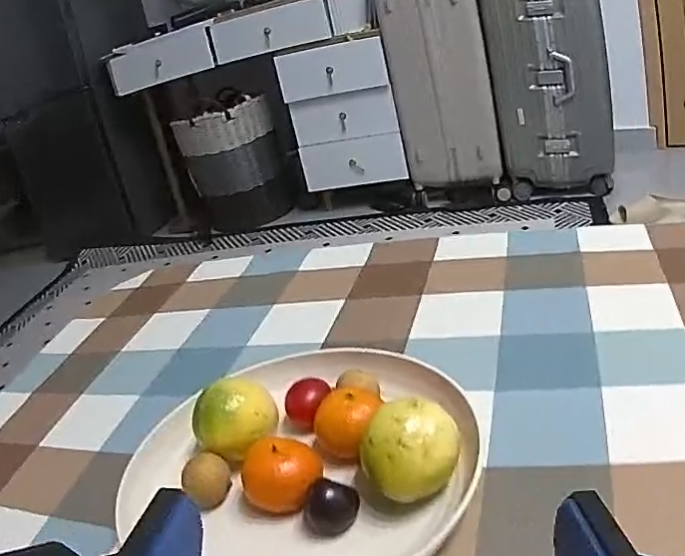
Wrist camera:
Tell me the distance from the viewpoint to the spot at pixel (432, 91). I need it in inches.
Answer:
Approximately 73.5 in
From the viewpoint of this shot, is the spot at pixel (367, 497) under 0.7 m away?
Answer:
Yes
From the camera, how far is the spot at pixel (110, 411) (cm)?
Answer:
Approximately 43.9 cm
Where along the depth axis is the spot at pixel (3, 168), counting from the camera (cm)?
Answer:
Approximately 265.8 cm
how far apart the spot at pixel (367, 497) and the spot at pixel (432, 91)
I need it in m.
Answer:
Approximately 1.739 m
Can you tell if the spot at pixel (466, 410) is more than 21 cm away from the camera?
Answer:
Yes
